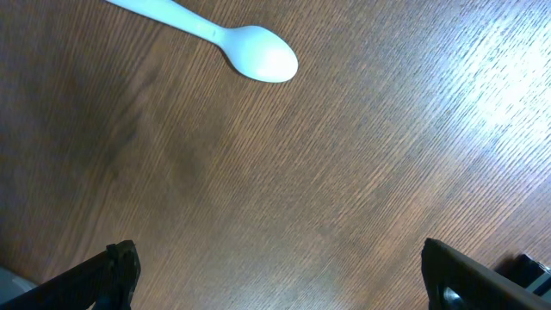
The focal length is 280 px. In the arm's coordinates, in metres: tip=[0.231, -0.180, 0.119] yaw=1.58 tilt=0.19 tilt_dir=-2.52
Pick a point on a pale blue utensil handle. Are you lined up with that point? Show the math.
Pale blue utensil handle: pixel (186, 18)
Going straight down, the gripper lands at: (292, 155)
Offset right in the image ≈ -0.076 m
Offset up in the image ≈ 0.098 m
Image right, in the arm's axes = (cos(yaw), sin(yaw)) = (cos(1.58), sin(1.58)) = (-0.009, 1.000)
Image up, in the arm's axes = (-sin(yaw), cos(yaw)) = (-1.000, -0.009)
Move = offset right × image right + offset up × image up = -0.076 × (-0.009, 1.000) + 0.098 × (-1.000, -0.009) = (-0.097, -0.077) m
New position = tip + move = (0.231, -0.180) + (-0.097, -0.077) = (0.134, -0.257) m
Distance to move = √((-0.097)² + (-0.077)²) = 0.124 m
Lined up (within 0.02 m)? 0.124 ≥ 0.02, so no
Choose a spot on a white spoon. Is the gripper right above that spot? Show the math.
White spoon: pixel (261, 55)
Going straight down, the gripper lands at: (292, 155)
Offset right in the image ≈ -0.022 m
Offset up in the image ≈ 0.072 m
Image right, in the arm's axes = (cos(yaw), sin(yaw)) = (cos(1.58), sin(1.58)) = (-0.009, 1.000)
Image up, in the arm's axes = (-sin(yaw), cos(yaw)) = (-1.000, -0.009)
Move = offset right × image right + offset up × image up = -0.022 × (-0.009, 1.000) + 0.072 × (-1.000, -0.009) = (-0.072, -0.023) m
New position = tip + move = (0.231, -0.180) + (-0.072, -0.023) = (0.159, -0.203) m
Distance to move = √((-0.072)² + (-0.023)²) = 0.076 m
Lined up (within 0.02 m)? 0.076 ≥ 0.02, so no
